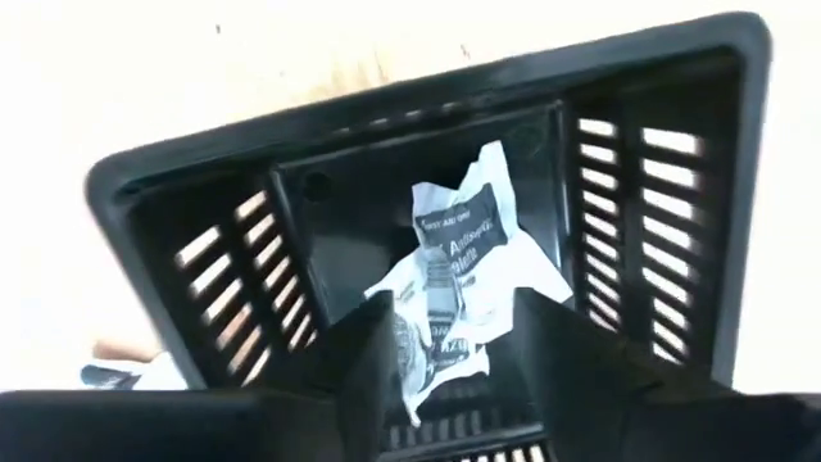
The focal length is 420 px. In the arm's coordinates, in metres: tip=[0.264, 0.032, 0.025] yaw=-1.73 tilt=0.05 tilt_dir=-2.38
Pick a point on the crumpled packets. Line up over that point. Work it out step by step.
Crumpled packets: at (443, 326)
Where the gripper would land: (446, 272)
Error right in the image ≈ 0.000 m
Error up in the image ≈ -0.019 m
Image right, in the arm's axes = (cos(yaw), sin(yaw)) = (cos(-1.73), sin(-1.73)) = (-0.159, -0.987)
Image up, in the arm's axes = (-sin(yaw), cos(yaw)) = (0.987, -0.159)
Move = error right × image right + error up × image up = 0.000 × (-0.159, -0.987) + (-0.019) × (0.987, -0.159) = (-0.019, 0.003) m
Target = tip + move = (0.264, 0.032) + (-0.019, 0.003) = (0.245, 0.035) m
Distance to move = √((-0.019)² + 0.003²) = 0.019 m
Lined up already (within 0.02 m)? 0.019 < 0.02, so yes
